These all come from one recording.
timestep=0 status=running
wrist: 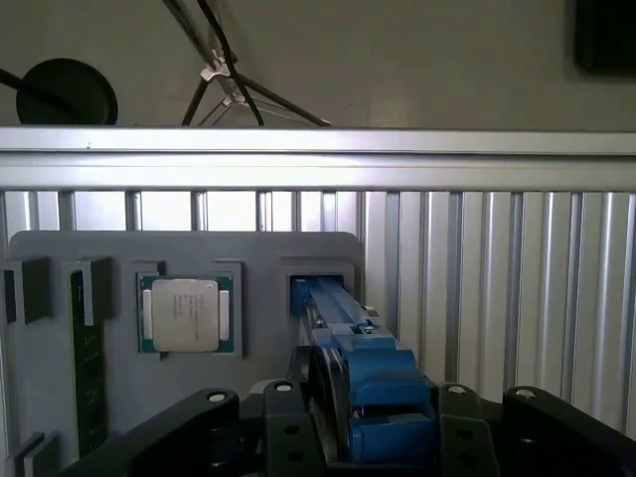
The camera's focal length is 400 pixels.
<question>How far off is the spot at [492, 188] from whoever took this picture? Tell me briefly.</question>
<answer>Approximately 252 millimetres.</answer>
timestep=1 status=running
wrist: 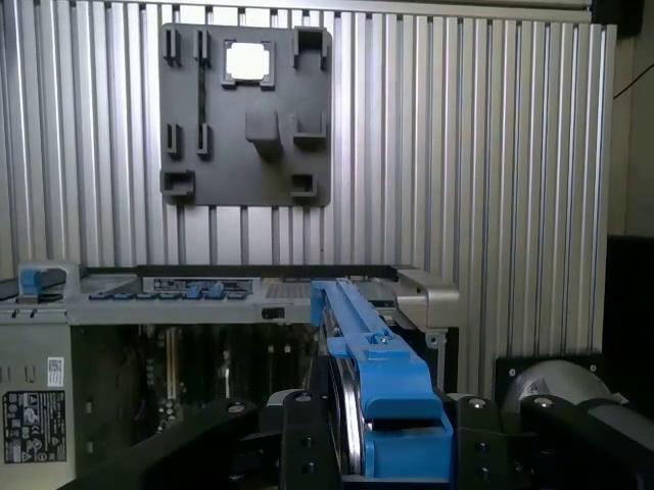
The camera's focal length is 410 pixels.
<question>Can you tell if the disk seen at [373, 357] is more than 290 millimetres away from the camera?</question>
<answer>No</answer>
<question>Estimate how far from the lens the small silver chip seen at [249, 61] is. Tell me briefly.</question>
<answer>The camera is 482 millimetres from the small silver chip seen at [249, 61].</answer>
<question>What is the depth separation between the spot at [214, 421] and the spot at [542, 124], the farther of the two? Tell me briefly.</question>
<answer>It's 441 millimetres farther away.</answer>
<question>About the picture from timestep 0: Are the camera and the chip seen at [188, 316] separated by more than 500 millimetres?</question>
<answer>No</answer>
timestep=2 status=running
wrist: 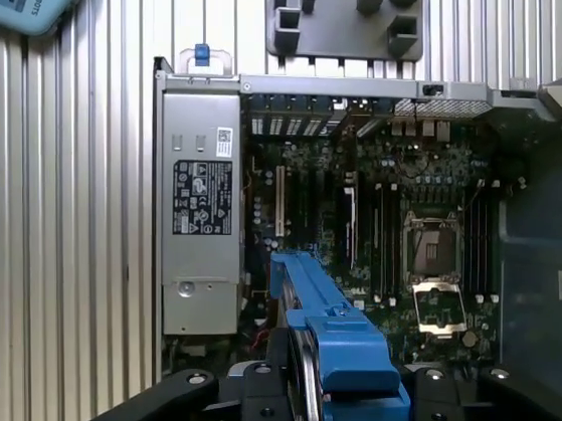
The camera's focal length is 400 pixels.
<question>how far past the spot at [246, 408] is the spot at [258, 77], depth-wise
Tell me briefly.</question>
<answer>Roughly 258 millimetres farther from the camera.</answer>
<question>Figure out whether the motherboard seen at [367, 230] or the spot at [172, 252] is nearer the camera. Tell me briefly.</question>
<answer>The spot at [172, 252].</answer>
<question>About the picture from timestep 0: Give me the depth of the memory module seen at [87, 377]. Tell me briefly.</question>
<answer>About 221 millimetres from the camera.</answer>
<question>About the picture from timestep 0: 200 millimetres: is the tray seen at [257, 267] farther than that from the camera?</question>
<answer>Yes</answer>
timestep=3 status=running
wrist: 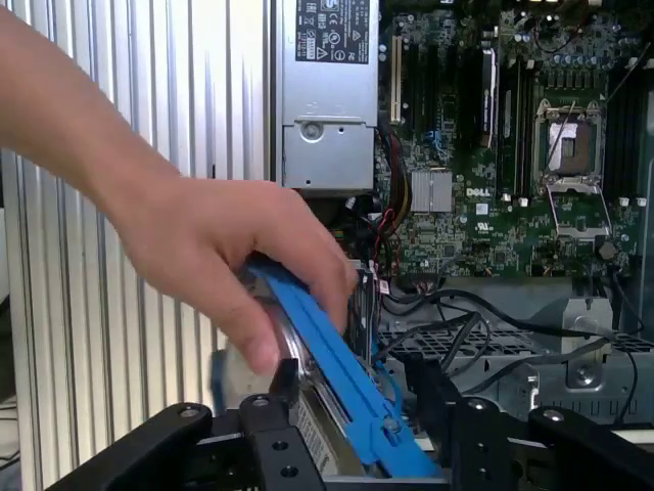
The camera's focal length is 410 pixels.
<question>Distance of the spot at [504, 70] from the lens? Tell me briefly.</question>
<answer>Around 426 millimetres.</answer>
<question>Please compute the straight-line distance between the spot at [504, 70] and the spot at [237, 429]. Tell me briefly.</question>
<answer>My estimate is 454 millimetres.</answer>
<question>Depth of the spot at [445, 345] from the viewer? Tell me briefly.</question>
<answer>Close to 389 millimetres.</answer>
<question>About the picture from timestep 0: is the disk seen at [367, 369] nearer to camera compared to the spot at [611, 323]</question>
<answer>Yes</answer>
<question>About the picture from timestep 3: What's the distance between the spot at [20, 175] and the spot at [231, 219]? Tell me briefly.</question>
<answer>About 409 millimetres, straight-line.</answer>
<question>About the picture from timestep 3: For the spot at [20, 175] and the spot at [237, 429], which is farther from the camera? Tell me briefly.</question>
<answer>The spot at [20, 175] is further away.</answer>
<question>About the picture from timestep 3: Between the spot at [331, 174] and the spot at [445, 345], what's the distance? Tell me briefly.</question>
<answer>I get 210 millimetres.</answer>
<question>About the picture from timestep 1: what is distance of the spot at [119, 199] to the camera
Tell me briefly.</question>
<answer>It's roughly 499 millimetres from the lens.</answer>
